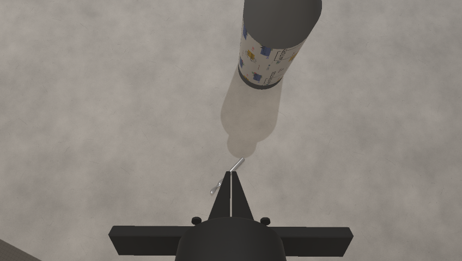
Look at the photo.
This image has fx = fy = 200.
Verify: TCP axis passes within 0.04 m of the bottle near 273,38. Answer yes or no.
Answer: no
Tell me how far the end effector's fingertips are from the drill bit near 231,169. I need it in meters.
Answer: 0.097
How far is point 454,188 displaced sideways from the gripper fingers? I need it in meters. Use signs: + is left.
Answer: -0.283
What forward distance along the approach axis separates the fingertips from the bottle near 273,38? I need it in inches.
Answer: 2.5
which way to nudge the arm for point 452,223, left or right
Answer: right
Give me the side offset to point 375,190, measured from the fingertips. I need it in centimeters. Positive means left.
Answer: -18.1
